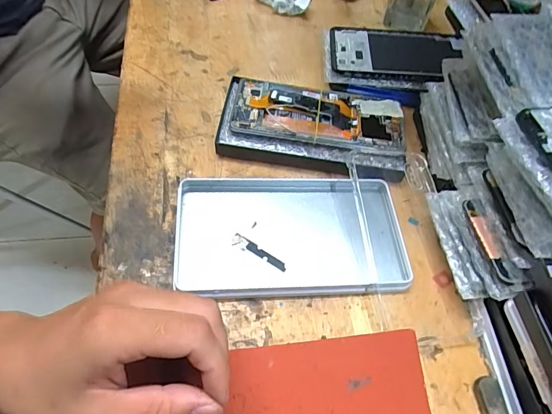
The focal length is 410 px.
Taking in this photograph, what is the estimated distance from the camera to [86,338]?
7.92 inches

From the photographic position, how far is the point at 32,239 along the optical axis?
3.427 ft

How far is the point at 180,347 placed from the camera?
0.208 metres

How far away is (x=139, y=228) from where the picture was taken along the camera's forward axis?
1.076 ft

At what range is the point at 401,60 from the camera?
0.455 m

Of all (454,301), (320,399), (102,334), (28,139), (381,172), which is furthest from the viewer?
(28,139)

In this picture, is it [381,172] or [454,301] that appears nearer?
[454,301]

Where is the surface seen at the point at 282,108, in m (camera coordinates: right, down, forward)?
(0.006, -0.092, 0.381)

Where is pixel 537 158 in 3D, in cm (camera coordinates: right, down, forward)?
(15.3, -2.9, 24.1)

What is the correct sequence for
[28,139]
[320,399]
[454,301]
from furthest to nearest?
[28,139] > [454,301] > [320,399]

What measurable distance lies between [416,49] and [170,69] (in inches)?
10.40

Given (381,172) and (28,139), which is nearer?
(381,172)

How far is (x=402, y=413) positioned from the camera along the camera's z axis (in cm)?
26.6

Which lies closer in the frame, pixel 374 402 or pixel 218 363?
pixel 218 363

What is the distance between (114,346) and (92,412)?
0.130ft

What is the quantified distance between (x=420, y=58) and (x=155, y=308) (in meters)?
0.389

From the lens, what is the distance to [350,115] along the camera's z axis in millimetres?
387

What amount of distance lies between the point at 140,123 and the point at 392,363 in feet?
0.975

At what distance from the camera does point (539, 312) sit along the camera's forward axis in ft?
0.847

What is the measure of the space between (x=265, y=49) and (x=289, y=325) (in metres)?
0.308

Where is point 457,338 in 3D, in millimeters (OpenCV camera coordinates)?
(135, 98, 307)

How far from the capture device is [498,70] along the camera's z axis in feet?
0.938

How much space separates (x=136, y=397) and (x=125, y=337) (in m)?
0.039
